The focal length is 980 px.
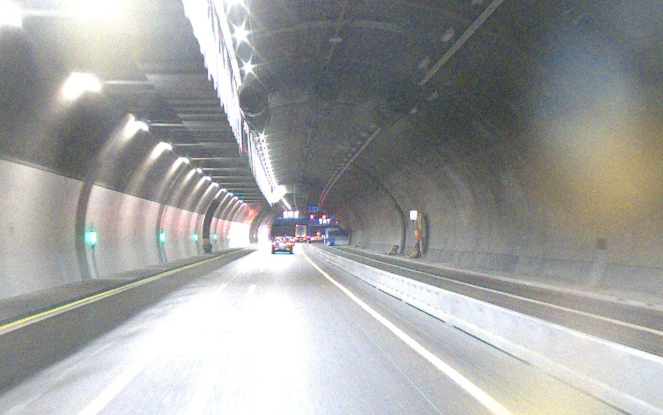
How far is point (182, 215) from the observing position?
61156 mm

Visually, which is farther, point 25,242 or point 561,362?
point 25,242

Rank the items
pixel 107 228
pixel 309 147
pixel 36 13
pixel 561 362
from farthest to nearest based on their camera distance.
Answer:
pixel 309 147 > pixel 107 228 > pixel 36 13 > pixel 561 362

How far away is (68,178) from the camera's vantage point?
28187 mm

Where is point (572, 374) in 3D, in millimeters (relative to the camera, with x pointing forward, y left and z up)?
(10482, -2558, -1689)

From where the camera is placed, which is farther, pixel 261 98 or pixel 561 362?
pixel 261 98

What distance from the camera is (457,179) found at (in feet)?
174

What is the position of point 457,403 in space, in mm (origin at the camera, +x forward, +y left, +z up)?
(9339, -1204, -1771)

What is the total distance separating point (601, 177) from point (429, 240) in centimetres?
3789

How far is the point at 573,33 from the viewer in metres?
25.3

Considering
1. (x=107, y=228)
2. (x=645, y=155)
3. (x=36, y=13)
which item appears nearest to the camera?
(x=36, y=13)

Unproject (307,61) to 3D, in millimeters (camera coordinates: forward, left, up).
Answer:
(38774, 946, 5487)

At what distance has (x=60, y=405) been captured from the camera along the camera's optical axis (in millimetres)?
8760

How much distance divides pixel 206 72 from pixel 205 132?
43.5ft

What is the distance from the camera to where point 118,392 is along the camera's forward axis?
9.62 m

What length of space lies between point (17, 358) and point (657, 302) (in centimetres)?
1643

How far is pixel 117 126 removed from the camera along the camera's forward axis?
30.2m

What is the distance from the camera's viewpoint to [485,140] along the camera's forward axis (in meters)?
42.0

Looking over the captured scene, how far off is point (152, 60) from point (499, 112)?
18.5 m

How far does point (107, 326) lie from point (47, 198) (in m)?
10.6

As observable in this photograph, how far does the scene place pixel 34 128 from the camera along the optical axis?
22612 millimetres

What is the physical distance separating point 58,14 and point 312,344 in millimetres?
7100
